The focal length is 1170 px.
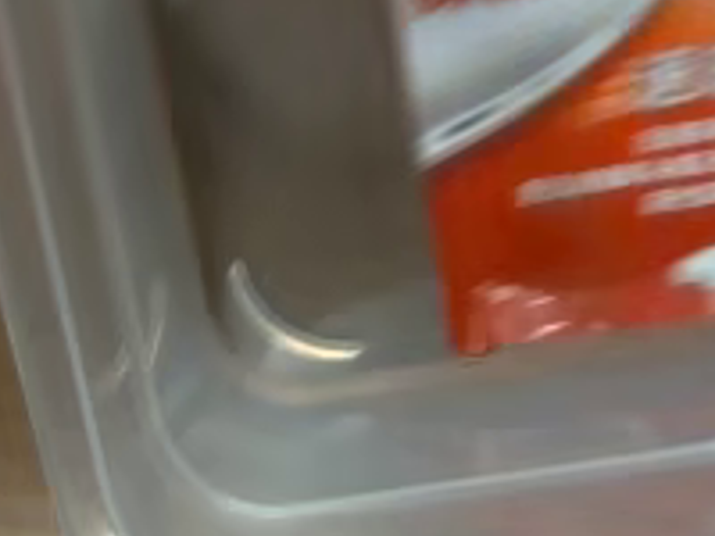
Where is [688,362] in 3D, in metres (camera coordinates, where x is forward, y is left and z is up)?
(0.239, -0.063, -0.019)

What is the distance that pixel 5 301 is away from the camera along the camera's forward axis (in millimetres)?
226

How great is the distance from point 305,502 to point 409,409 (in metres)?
0.029

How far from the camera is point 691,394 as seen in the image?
23.9 cm

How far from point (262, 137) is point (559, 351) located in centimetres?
7.2

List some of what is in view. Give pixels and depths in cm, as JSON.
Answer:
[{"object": "container", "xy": [37, 387], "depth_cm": 22.9}, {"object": "red box", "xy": [638, 83], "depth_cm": 19.4}]

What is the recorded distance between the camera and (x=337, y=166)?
23.3 cm

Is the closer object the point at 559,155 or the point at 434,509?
the point at 559,155

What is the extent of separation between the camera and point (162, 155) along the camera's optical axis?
23.1 centimetres

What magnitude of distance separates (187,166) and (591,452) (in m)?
0.099

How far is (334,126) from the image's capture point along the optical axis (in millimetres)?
232

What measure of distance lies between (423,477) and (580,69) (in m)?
0.090

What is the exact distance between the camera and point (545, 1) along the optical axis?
0.625 feet

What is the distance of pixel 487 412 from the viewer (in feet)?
0.786

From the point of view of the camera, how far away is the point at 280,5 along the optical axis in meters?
0.228

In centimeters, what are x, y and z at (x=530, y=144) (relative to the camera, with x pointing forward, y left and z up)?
(19.4, -2.7, 1.9)
